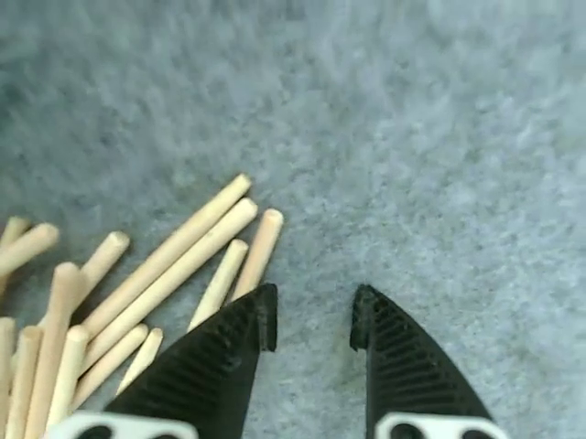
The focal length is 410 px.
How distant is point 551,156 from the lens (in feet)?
0.333

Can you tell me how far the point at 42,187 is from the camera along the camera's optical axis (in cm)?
10.7

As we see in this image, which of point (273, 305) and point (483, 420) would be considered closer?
point (483, 420)

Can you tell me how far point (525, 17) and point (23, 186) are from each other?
4.95 inches

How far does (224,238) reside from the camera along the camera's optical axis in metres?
0.108

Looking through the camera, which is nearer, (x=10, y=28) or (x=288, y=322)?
(x=10, y=28)

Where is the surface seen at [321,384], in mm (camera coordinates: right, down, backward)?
(6, 54, -136)

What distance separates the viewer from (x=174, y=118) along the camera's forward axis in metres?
0.099

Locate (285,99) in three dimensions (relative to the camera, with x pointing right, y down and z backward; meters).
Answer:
(-0.004, -0.028, -0.096)

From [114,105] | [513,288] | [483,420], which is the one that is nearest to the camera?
[483,420]

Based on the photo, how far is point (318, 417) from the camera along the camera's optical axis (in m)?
0.142

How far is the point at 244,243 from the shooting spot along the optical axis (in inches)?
4.38

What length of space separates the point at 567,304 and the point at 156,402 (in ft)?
0.372

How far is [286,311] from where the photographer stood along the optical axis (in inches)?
4.85

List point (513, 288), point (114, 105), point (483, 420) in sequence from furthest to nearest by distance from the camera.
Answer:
point (513, 288), point (114, 105), point (483, 420)

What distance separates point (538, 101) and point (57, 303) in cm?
13.3

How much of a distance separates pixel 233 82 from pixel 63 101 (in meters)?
0.041

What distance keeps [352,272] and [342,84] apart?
0.051 m

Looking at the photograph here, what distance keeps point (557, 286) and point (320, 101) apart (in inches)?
3.36

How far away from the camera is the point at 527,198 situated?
10.7 centimetres

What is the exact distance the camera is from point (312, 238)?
113mm

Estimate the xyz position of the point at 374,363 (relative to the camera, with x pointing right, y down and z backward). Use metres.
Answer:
(0.016, 0.032, -0.093)

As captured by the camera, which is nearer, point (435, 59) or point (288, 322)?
point (435, 59)
